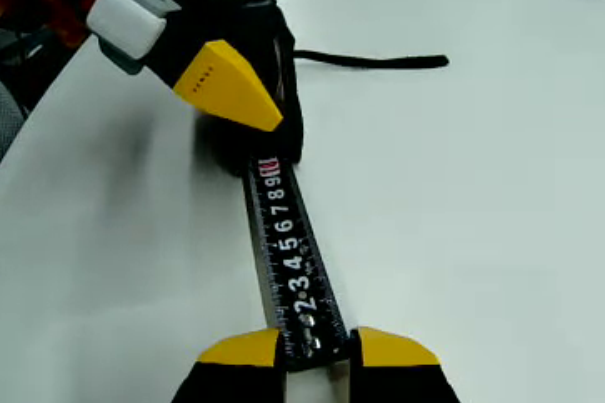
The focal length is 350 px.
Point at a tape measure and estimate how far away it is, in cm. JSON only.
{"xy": [309, 322], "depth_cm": 11.2}
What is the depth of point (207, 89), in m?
0.149
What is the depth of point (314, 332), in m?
0.109
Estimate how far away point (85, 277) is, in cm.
14.4
